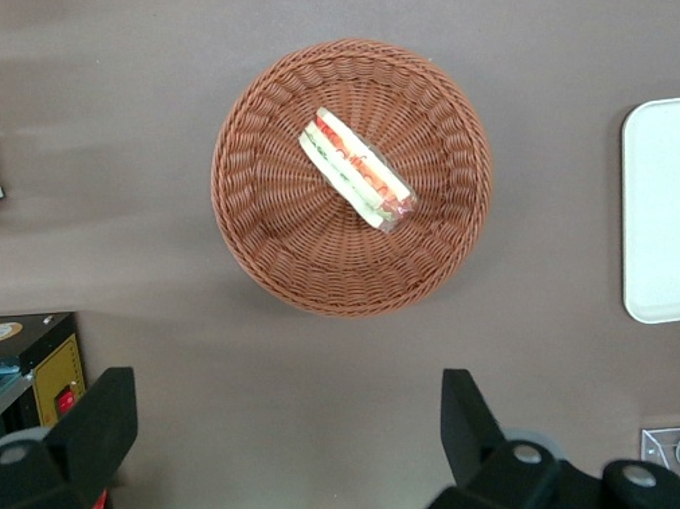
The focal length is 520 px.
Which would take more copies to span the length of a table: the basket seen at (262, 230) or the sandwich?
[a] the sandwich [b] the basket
[a]
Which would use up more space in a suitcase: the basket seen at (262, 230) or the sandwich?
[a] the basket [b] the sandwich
[a]
